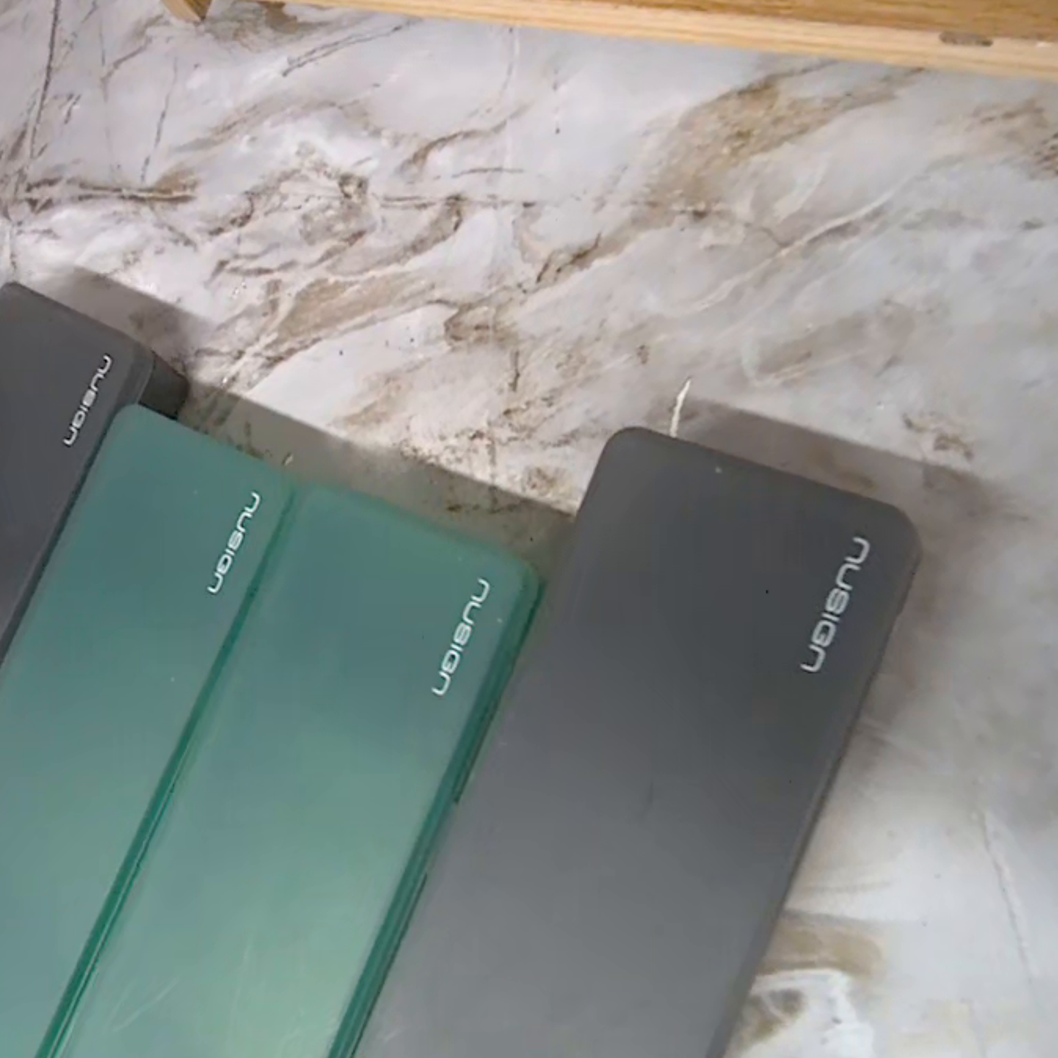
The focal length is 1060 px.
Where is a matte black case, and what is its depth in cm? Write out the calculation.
Position in the image: (636, 817)
Endpoints: (428, 884), (737, 1010)
Apparent size = sqrt((737 - 428)^2 + (1010 - 884)^2) = 334 px
Physical size ≈ 6.7 cm
Distance = focal length * physical size / apparent size = 1060 * 6.7 / 334 = 21.3 cm
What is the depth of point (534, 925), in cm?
22.4
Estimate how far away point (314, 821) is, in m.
0.25
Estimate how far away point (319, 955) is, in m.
0.24
